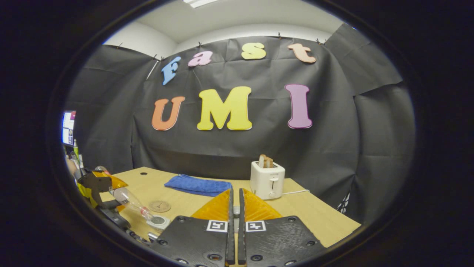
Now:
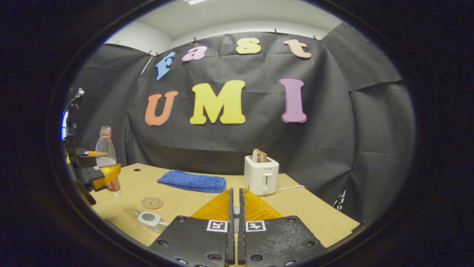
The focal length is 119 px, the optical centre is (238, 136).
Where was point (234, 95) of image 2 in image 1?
[241, 102]
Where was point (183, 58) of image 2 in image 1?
[189, 63]
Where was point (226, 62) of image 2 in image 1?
[232, 67]
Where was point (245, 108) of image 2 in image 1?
[251, 115]
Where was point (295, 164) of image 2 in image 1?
[300, 169]
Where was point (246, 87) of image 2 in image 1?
[252, 93]
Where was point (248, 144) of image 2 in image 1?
[254, 150]
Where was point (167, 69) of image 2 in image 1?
[173, 74]
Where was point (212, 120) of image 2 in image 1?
[219, 126]
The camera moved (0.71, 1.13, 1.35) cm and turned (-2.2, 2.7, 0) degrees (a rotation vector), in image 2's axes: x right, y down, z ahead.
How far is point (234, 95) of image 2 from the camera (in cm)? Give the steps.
Match in image 1: (241, 102)
Lens distortion: too large to triangulate
Estimated depth: about 66.8 cm
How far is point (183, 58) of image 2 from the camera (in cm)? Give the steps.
Match in image 1: (189, 63)
Lens distortion: too large to triangulate
Estimated depth: about 77.6 cm
